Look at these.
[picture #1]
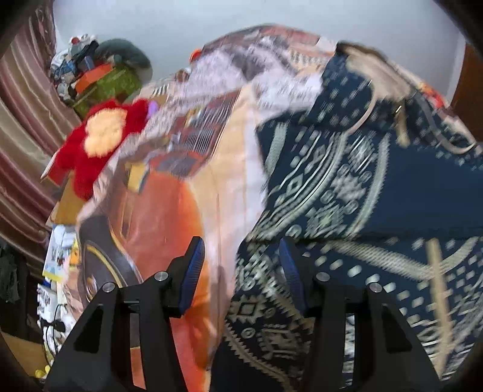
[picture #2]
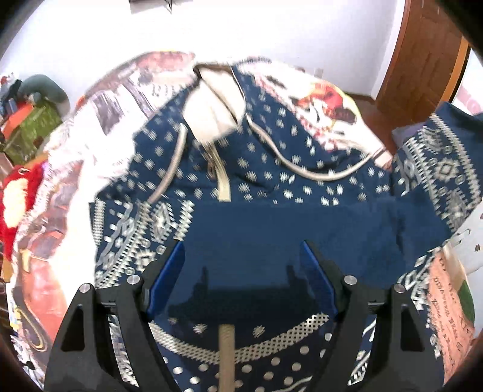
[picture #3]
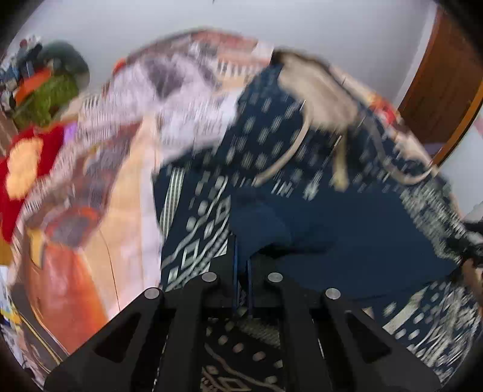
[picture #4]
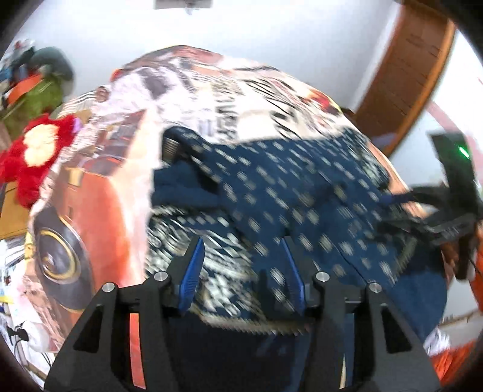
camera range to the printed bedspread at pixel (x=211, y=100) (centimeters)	37.7
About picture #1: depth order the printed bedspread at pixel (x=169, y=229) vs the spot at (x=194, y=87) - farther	spot at (x=194, y=87)
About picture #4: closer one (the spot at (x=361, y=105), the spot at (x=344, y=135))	spot at (x=344, y=135)
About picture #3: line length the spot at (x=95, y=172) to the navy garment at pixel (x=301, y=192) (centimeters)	25.9
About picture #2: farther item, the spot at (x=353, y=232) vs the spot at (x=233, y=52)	spot at (x=233, y=52)
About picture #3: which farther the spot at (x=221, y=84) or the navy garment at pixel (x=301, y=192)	spot at (x=221, y=84)
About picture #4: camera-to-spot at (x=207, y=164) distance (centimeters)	26.7
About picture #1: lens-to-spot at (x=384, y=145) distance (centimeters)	19.3
